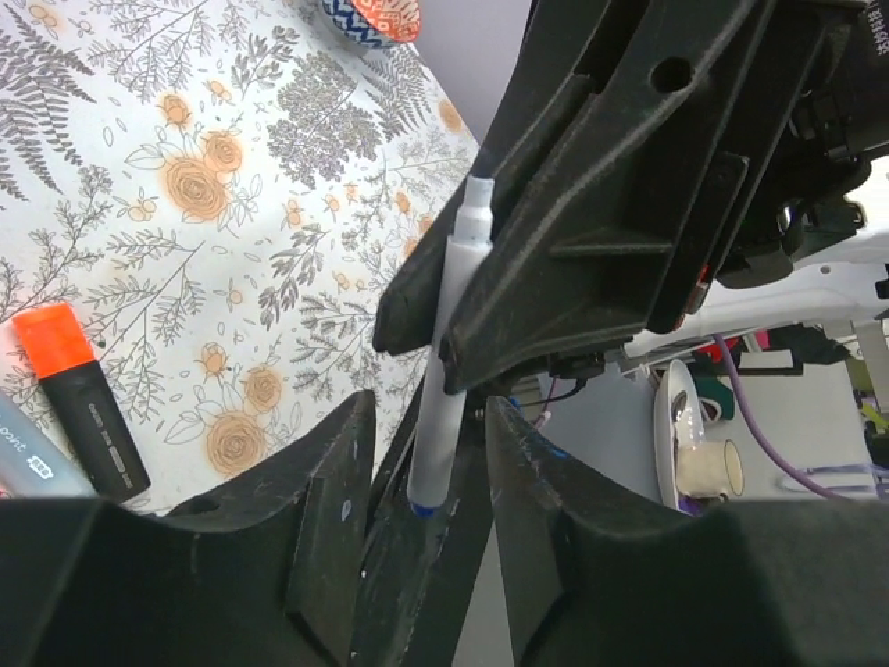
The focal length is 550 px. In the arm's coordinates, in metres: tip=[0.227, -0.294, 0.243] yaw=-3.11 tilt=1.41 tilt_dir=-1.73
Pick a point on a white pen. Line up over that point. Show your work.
White pen: at (439, 420)
Where the gripper would land: (428, 404)
Error right in the picture ≈ -0.010 m, ignoring height (the point only appears right of the landing spot because of the viewpoint)
Error up in the picture ≈ -0.009 m
Picture right, in the arm's axes = (cos(yaw), sin(yaw)) = (cos(-3.11), sin(-3.11)) = (-1.000, -0.032)
Picture up, in the arm's axes = (-sin(yaw), cos(yaw)) = (0.032, -1.000)
Move = error right · picture right + error up · picture up = -0.010 · (-1.000, -0.032) + (-0.009) · (0.032, -1.000) = (0.010, 0.009) m
Goal = tip + move = (0.227, -0.294) + (0.010, 0.009) = (0.237, -0.285) m
Distance to move = √(0.010² + 0.009²) = 0.013 m
Lined up before the move (within 0.02 m)? 0.013 < 0.02, so yes
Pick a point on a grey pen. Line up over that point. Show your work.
Grey pen: at (35, 471)
Where the gripper would land: (428, 404)
Error right in the picture ≈ -0.041 m
Error up in the picture ≈ 0.003 m
Picture right, in the arm's axes = (cos(yaw), sin(yaw)) = (cos(-3.11), sin(-3.11)) = (-1.000, -0.032)
Picture up, in the arm's axes = (-sin(yaw), cos(yaw)) = (0.032, -1.000)
Move = error right · picture right + error up · picture up = -0.041 · (-1.000, -0.032) + 0.003 · (0.032, -1.000) = (0.041, -0.002) m
Goal = tip + move = (0.227, -0.294) + (0.041, -0.002) = (0.268, -0.296) m
Distance to move = √(0.041² + (-0.002)²) = 0.041 m
Lined up before the move (within 0.02 m)? 0.041 ≥ 0.02, so no
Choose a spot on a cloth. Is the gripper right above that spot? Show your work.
Cloth: at (224, 177)
Where the gripper would land: (428, 404)
Error right in the picture ≈ 0.016 m, ignoring height (the point only appears left of the landing spot because of the viewpoint)
Error up in the picture ≈ 0.219 m
Picture right, in the arm's axes = (cos(yaw), sin(yaw)) = (cos(-3.11), sin(-3.11)) = (-1.000, -0.032)
Picture up, in the arm's axes = (-sin(yaw), cos(yaw)) = (0.032, -1.000)
Move = error right · picture right + error up · picture up = 0.016 · (-1.000, -0.032) + 0.219 · (0.032, -1.000) = (-0.009, -0.220) m
Goal = tip + move = (0.227, -0.294) + (-0.009, -0.220) = (0.218, -0.514) m
Distance to move = √((-0.009)² + (-0.220)²) = 0.220 m
Lined up (within 0.02 m)? 0.220 ≥ 0.02, so no
